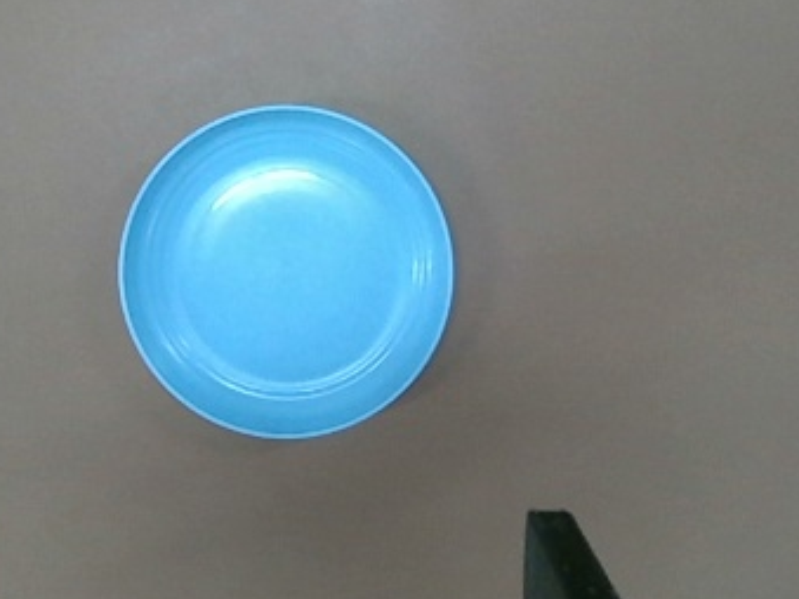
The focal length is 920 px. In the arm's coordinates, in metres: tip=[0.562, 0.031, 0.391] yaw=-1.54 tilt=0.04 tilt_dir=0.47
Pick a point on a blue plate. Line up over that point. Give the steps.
Blue plate: pixel (286, 272)
Going straight down, the gripper lands at: (310, 252)
Gap right in the picture: about -0.015 m
Gap up in the picture: about -0.012 m
Picture right, in the arm's axes = (cos(yaw), sin(yaw)) = (cos(-1.54), sin(-1.54)) = (0.031, -1.000)
Picture up, in the arm's axes = (-sin(yaw), cos(yaw)) = (1.000, 0.031)
Move = gap right * picture right + gap up * picture up = -0.015 * (0.031, -1.000) + (-0.012) * (1.000, 0.031) = (-0.012, 0.015) m
Goal = tip + move = (0.562, 0.031) + (-0.012, 0.015) = (0.550, 0.046) m
Distance to move = sqrt((-0.012)^2 + 0.015^2) = 0.019 m
Lined up before the move (within 0.02 m)? 0.019 < 0.02, so yes
